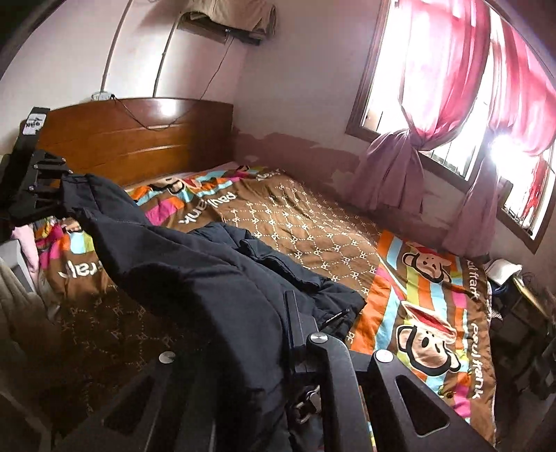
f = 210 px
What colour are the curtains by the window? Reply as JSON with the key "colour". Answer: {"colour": "pink"}
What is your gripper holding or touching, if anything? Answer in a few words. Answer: A dark piece of cloth
Find the distance between the quilt seen at x=312, y=222 and the camera. Answer in m. Round it. Digits only. Answer: 0.91
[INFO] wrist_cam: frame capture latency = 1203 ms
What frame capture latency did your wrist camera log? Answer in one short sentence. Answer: The logged frame capture latency was 1203 ms.
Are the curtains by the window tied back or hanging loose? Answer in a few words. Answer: Tied back
